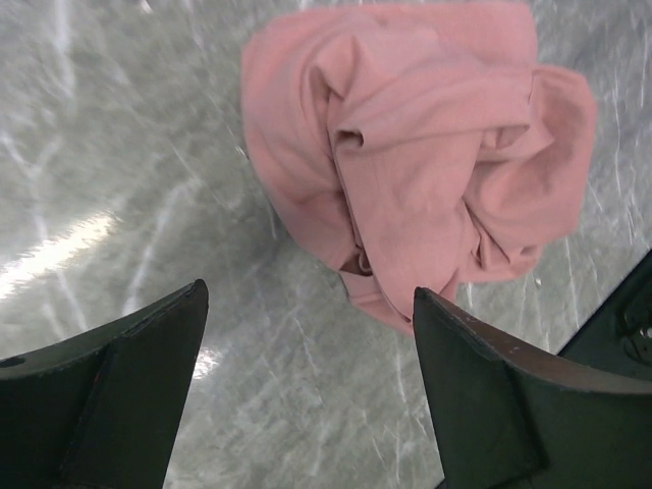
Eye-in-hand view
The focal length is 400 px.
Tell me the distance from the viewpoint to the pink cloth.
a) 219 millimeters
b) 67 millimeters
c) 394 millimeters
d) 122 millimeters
a

